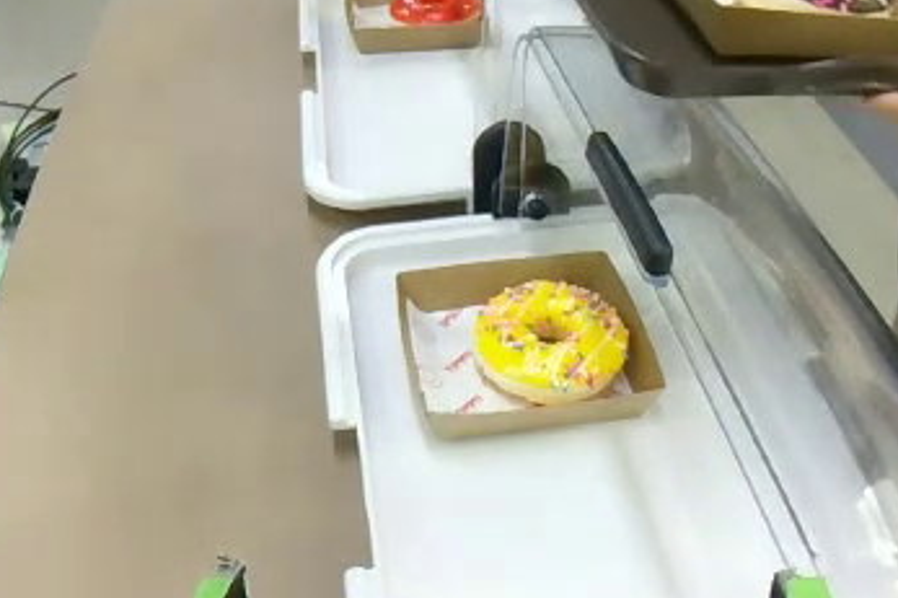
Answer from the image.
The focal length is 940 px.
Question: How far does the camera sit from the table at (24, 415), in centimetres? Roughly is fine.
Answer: Around 57 centimetres.

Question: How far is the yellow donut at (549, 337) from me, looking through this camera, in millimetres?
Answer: Around 569 millimetres.

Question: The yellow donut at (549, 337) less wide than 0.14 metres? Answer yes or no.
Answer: Yes.

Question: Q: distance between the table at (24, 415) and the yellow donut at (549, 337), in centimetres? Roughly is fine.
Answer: Around 34 centimetres.

